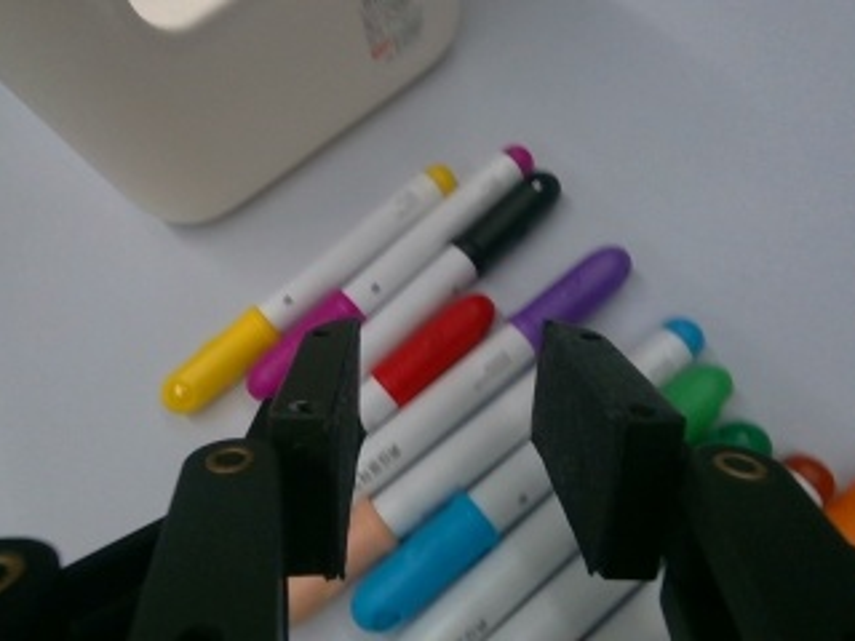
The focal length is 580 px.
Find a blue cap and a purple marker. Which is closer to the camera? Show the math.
Blue cap: at (452, 540), depth ~ 16.8 cm
Purple marker: at (586, 287), depth ~ 19.2 cm
Compare the depths: 16.8 < 19.2
Answer: blue cap
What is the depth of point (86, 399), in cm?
22.5
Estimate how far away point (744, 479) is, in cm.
6.6
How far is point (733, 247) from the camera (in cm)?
20.3
